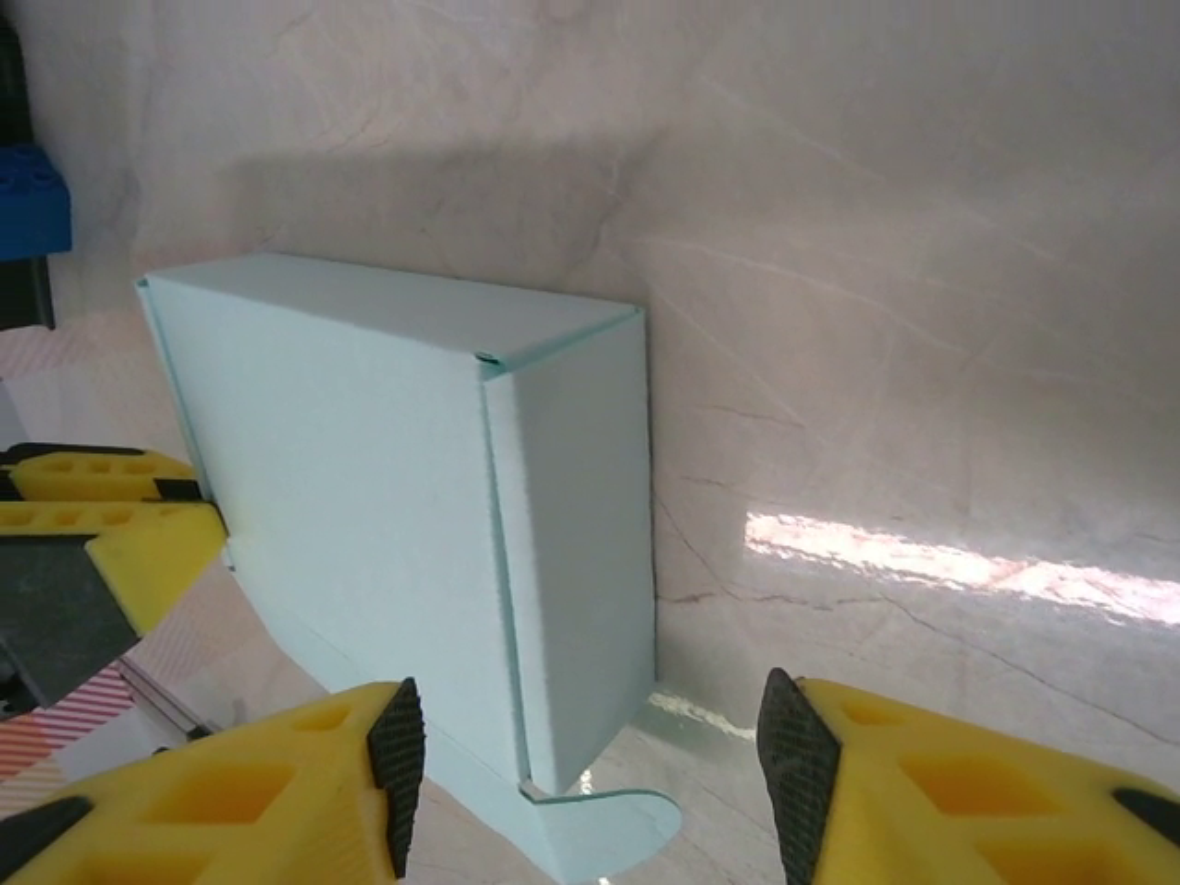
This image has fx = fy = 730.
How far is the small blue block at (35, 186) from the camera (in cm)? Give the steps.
True size ~ 5.0 cm
Edge pixels: (35, 146), (35, 255)
Size in the image = 255 - 146 = 109 px
Distance = focal length * true size / size in the image = 730 * 5.0 / 109 = 33.5 cm
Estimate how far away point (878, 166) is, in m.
0.11
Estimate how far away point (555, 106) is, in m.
0.14
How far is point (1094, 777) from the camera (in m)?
0.06
